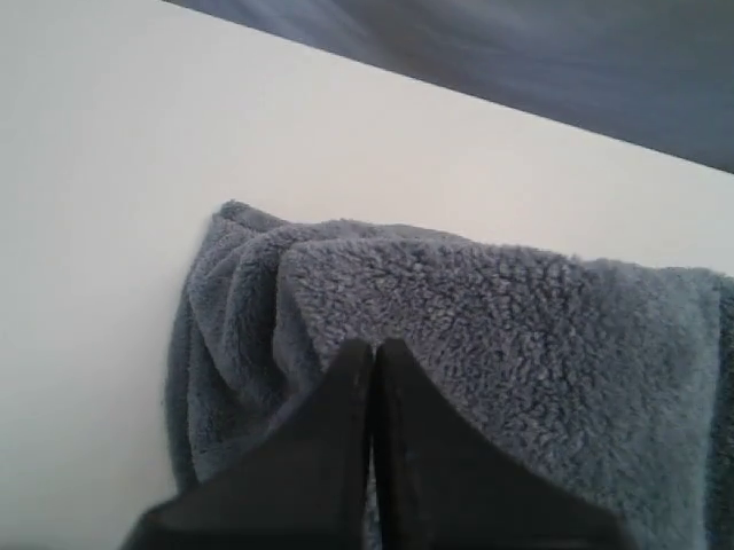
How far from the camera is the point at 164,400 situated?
0.876 feet

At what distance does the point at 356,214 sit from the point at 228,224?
69 millimetres

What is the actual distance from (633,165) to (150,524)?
0.293m

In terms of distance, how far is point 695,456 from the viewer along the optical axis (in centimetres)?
15.1

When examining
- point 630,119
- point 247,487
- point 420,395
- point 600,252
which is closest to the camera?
point 247,487

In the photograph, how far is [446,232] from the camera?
28.7 cm

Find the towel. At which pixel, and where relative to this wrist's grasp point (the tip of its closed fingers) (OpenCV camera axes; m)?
[492,309], offset (0.031, -0.019, 0.026)

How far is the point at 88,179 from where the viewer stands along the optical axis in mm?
344

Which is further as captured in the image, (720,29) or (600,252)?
(720,29)

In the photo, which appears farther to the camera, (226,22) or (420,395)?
(226,22)

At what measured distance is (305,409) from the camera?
86 millimetres

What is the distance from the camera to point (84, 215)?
33.0 centimetres

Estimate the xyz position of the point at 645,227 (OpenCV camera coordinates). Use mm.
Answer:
(134, -12, 273)

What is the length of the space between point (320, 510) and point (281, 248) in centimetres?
15.2

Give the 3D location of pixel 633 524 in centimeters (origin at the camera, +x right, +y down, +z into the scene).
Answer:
(6.4, 6.6, 13.7)

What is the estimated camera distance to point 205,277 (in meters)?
0.267

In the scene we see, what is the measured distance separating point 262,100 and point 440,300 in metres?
0.245

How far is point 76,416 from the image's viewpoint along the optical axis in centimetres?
26.9
